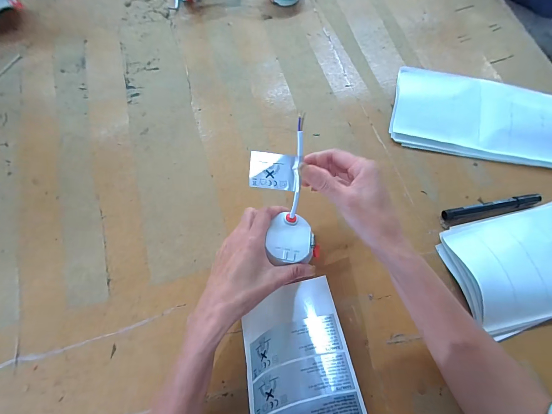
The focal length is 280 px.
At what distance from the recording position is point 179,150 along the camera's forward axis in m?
0.423

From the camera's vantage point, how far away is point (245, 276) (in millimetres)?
278

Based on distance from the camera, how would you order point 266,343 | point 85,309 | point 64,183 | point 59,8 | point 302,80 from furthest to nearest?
point 59,8, point 302,80, point 64,183, point 85,309, point 266,343

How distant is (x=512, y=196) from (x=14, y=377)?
2.224ft

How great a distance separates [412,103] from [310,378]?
0.413 meters

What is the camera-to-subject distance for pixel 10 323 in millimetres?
346

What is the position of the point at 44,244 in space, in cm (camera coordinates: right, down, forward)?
(-30.9, 4.9, 37.6)

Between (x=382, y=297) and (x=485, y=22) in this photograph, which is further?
(x=485, y=22)

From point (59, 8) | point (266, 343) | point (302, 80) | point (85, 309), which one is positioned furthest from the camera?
point (59, 8)

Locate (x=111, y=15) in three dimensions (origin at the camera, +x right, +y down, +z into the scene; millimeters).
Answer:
(-296, -345, 507)

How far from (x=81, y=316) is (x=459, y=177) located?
0.547 metres

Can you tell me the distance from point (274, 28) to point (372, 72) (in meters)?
0.192

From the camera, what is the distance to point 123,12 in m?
0.511

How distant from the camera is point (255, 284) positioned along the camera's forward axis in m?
0.279

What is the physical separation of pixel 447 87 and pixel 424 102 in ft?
0.168

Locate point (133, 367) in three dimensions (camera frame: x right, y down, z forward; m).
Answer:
(-0.168, 0.189, 0.332)

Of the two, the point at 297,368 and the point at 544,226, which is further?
the point at 544,226

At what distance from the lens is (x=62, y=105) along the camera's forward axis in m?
0.447

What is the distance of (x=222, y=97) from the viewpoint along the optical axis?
454 mm

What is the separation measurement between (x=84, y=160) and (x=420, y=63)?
56.3cm

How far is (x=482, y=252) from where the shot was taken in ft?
1.174

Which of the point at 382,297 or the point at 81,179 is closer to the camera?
the point at 382,297

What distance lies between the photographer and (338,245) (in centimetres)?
38.0
